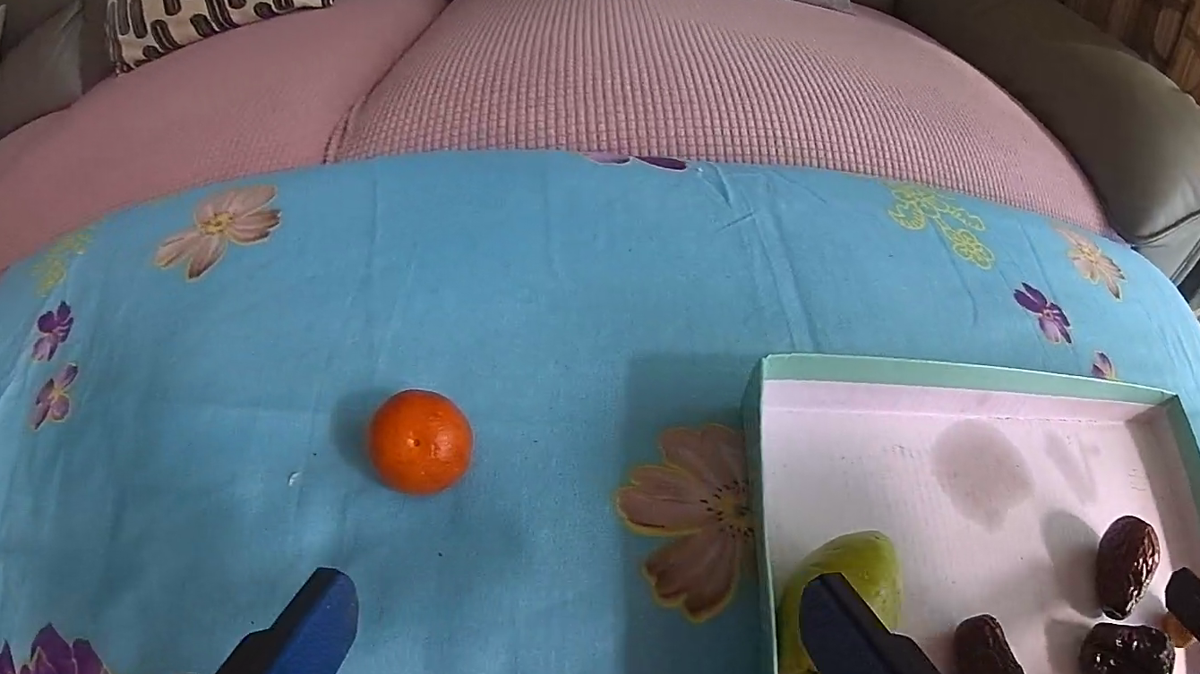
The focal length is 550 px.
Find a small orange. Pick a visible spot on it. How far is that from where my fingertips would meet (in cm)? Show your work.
Where the fingertips would meet: at (572, 557), depth ≈ 13.1 cm
Small orange: at (417, 439), depth ≈ 17.0 cm
Forward = object depth - fingertip depth = 17.0 - 13.1 = 3.9 cm
Right of the fingertips ≈ -4.9 cm
Down from the fingertips ≈ -2.7 cm
Total distance = √(forward² + right² + down²) = √(3.9² + (-4.9)² + (-2.7)²) = 6.8 cm
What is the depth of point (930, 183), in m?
0.315
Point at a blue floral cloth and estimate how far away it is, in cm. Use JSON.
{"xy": [143, 460], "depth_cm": 18.6}
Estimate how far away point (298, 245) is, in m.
0.247
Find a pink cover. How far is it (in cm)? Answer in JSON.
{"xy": [248, 100], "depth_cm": 37.5}
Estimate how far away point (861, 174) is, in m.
0.316
